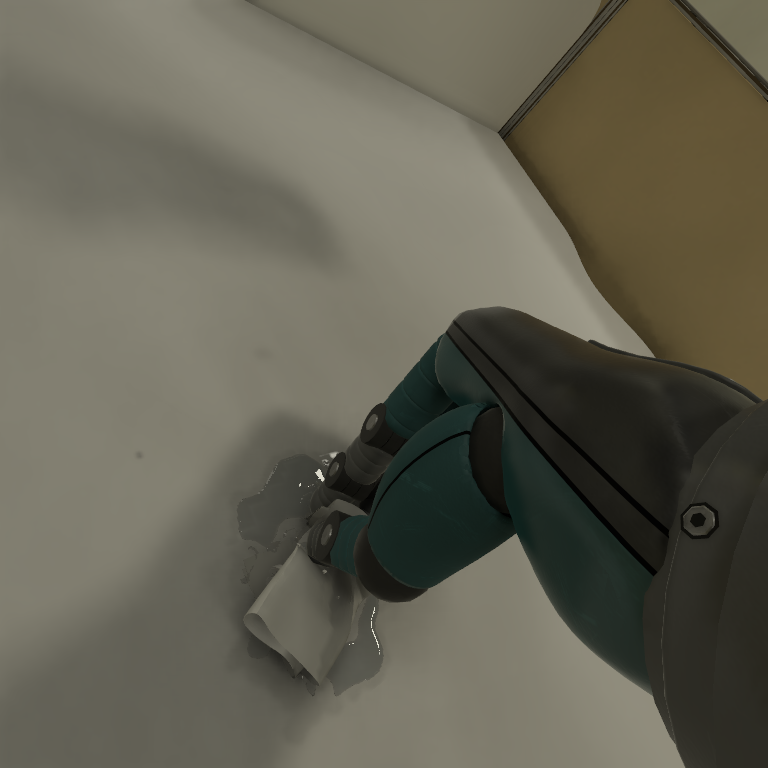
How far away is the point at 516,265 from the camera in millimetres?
455

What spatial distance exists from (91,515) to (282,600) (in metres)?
0.06

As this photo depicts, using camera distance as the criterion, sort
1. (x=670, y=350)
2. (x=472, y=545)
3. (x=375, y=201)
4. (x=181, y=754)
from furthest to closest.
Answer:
(x=670, y=350) > (x=375, y=201) > (x=181, y=754) > (x=472, y=545)

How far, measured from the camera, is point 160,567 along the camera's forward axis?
143 millimetres

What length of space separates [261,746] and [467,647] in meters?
0.09

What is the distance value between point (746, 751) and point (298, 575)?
0.14 m

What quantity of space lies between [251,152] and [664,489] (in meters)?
0.30

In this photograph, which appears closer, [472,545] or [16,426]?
[472,545]

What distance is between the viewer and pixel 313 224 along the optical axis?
286 mm

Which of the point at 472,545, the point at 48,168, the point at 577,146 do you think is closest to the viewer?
the point at 472,545

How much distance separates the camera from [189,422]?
17.3cm

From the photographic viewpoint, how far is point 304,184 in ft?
1.00

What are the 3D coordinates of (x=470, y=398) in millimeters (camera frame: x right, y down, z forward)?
(21, 3, 108)

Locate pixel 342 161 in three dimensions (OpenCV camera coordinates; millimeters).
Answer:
(-32, -172, 351)

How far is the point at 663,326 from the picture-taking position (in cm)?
58.9

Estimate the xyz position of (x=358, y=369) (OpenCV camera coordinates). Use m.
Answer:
(-0.014, -0.008, 0.242)

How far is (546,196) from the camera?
0.68 meters

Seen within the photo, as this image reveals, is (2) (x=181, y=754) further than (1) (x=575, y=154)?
No

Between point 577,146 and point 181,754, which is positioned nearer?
point 181,754

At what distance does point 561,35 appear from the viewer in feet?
1.90

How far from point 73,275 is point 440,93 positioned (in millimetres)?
553

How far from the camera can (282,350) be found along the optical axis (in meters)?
0.22

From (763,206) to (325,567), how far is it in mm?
619
